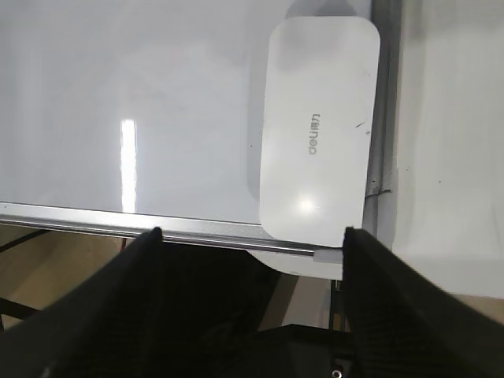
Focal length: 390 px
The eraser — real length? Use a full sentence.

The longest side of the eraser is approximately 13.3 cm.

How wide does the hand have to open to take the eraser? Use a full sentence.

To grasp the eraser, the gripper must open about 6.1 cm.

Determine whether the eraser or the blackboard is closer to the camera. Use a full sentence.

Of the eraser and the blackboard, the lower depth value goes to the eraser.

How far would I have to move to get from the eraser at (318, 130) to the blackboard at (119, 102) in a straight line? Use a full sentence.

Between the eraser and the blackboard, the distance is 15.8 cm.

